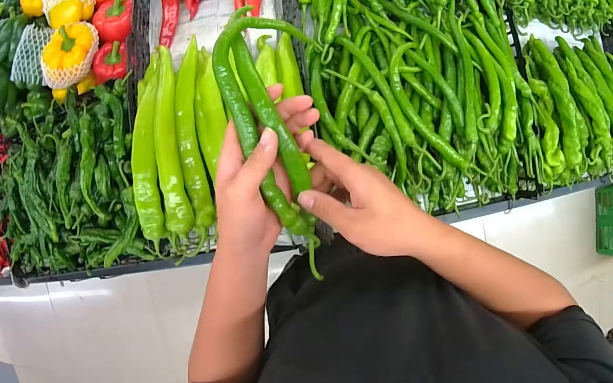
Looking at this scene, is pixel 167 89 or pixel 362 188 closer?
pixel 362 188

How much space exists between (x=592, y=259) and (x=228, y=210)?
2.135 meters

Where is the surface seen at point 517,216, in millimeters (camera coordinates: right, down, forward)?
(1071, 131, 1404)

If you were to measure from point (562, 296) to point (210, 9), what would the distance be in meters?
0.720

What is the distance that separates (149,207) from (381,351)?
34.7cm

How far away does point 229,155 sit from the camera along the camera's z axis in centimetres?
27.6

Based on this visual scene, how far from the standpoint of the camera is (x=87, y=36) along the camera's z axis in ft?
1.357

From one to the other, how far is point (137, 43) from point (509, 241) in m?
1.723

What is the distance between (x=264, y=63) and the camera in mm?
447

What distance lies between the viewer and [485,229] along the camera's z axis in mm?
1398

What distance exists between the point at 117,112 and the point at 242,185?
32.4cm

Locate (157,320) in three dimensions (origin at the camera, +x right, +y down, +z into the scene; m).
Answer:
(-0.761, 0.630, 1.406)

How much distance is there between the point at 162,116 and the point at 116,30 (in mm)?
247

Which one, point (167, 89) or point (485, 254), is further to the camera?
point (167, 89)

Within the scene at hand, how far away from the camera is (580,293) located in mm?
1457

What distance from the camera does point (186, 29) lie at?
1.769 feet

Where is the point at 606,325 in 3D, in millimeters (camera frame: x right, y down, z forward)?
(2080, 973, 1394)

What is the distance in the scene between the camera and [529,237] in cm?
142.6

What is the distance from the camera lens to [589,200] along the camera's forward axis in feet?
4.535

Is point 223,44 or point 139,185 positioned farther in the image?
point 139,185

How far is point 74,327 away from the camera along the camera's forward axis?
1.417 metres
